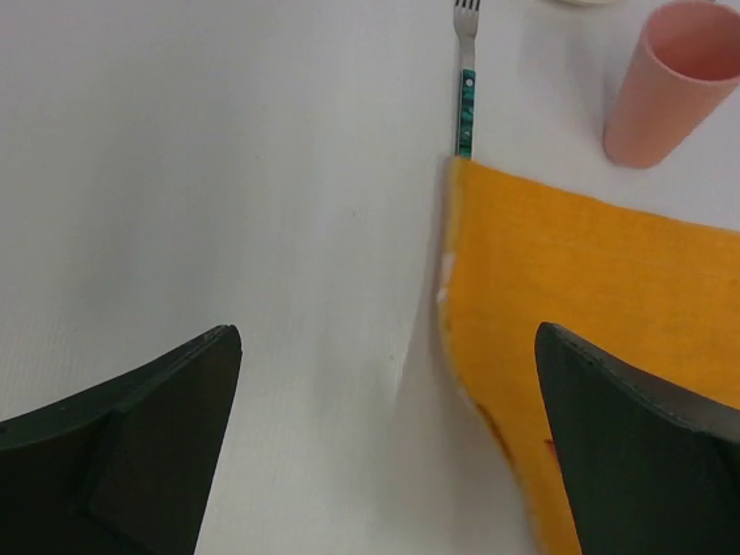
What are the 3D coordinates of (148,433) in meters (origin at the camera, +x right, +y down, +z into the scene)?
(-0.041, 0.029, 0.096)

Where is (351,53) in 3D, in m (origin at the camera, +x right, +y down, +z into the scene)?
(-0.015, -0.182, 0.414)

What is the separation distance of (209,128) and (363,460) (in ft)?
0.896

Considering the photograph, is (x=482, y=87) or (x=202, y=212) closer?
(x=202, y=212)

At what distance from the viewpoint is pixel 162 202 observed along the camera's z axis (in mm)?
361

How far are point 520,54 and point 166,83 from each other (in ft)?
1.017

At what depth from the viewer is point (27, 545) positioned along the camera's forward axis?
67 mm

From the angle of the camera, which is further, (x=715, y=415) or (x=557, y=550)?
(x=557, y=550)

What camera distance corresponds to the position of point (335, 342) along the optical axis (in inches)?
15.49

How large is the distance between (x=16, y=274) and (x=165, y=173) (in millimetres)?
113

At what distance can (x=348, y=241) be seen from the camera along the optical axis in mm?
402

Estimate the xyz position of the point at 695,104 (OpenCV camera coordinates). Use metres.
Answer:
(0.258, -0.137, 0.396)

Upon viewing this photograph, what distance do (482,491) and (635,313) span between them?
8.92 inches

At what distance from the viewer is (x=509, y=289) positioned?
1.463 ft

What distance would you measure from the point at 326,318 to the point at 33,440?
32.3cm

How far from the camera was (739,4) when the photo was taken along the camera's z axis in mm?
579

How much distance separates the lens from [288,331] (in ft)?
1.254

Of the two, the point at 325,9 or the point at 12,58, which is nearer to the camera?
the point at 12,58

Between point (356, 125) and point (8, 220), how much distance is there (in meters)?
0.249

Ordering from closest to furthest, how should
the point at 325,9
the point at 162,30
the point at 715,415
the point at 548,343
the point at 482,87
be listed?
the point at 715,415
the point at 548,343
the point at 162,30
the point at 325,9
the point at 482,87

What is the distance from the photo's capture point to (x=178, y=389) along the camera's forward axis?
10.9 cm

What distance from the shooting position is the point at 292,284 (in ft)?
1.265

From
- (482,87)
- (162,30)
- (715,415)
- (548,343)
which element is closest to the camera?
(715,415)
